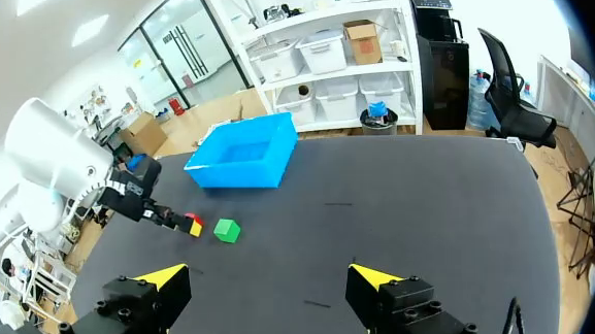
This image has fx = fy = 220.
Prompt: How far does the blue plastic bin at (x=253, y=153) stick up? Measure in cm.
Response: About 7.3 cm.

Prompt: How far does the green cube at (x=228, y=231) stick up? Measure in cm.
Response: About 2.8 cm.

